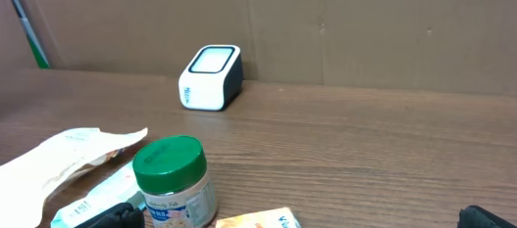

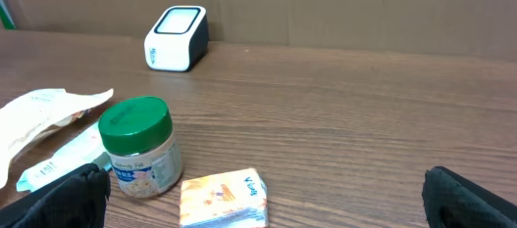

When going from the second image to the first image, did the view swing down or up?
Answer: up
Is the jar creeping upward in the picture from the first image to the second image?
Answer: yes
